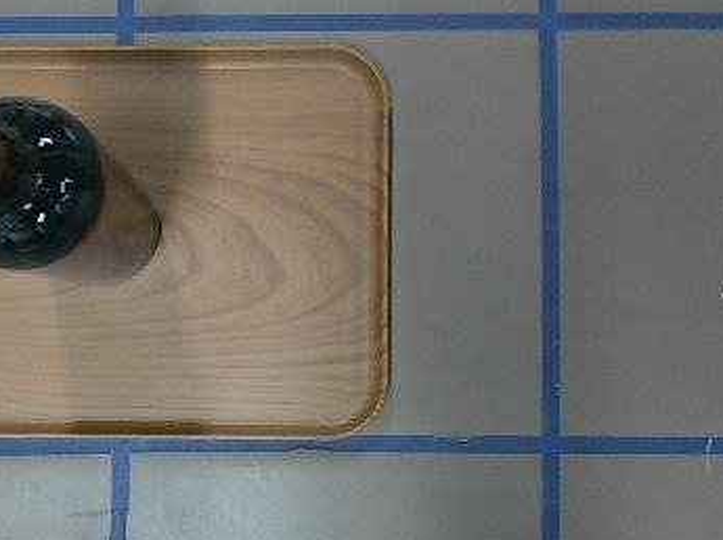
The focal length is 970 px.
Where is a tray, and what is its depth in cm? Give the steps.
Pixel: (252, 325)
Endpoints: (114, 49), (114, 434)
Apparent span = 434 − 49 = 385 px
Physical span ≈ 22.0 cm
Distance = focal length × physical span / apparent span = 970 × 22.0 / 385 = 55.4 cm
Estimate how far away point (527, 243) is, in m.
0.547
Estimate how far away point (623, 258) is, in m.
0.545
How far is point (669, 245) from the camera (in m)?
0.544
